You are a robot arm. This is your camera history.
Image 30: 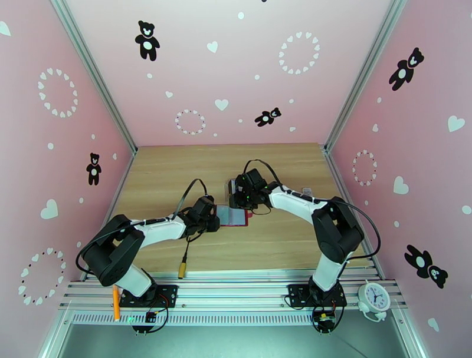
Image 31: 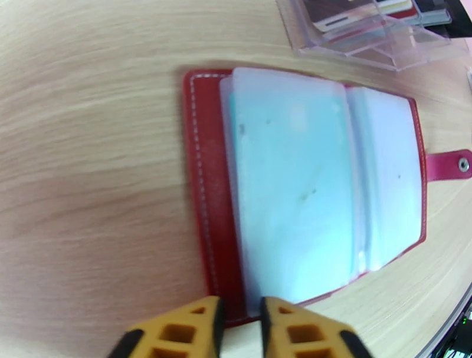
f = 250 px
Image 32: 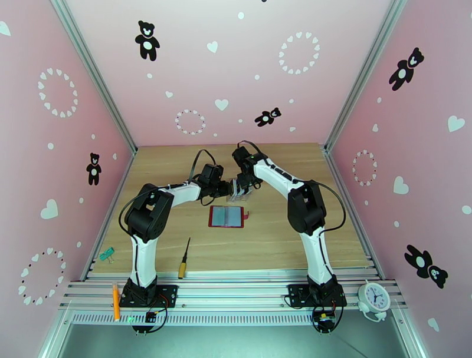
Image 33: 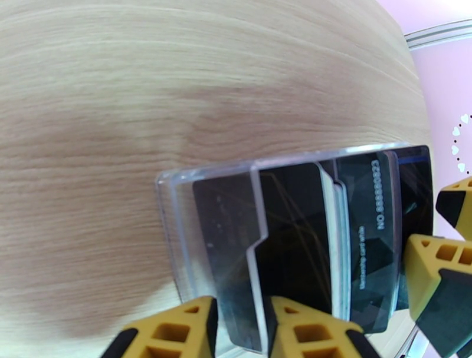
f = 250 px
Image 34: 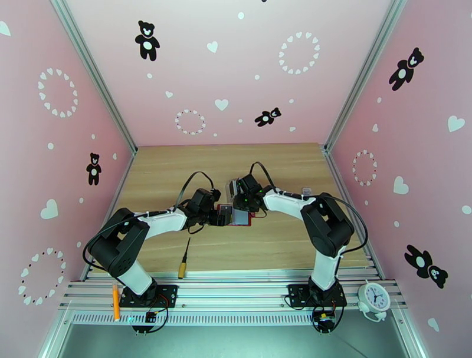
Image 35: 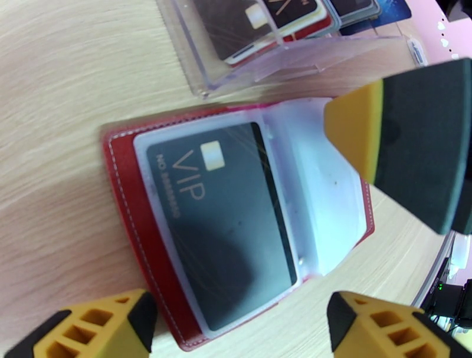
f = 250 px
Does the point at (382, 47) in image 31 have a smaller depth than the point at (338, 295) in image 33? no
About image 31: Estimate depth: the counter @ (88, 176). 7.8 cm
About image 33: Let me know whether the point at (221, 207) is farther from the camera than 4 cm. yes
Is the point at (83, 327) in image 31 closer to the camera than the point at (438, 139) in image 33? yes
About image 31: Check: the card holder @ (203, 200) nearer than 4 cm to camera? no
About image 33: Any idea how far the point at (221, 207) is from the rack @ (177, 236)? 2.9 cm
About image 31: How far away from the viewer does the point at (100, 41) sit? 7.6 cm
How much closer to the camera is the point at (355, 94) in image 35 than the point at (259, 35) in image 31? 2.4 cm
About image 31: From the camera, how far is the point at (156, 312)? 8.6 cm
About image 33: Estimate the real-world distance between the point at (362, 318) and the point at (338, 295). 3.5 cm
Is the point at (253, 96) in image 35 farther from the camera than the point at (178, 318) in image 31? yes
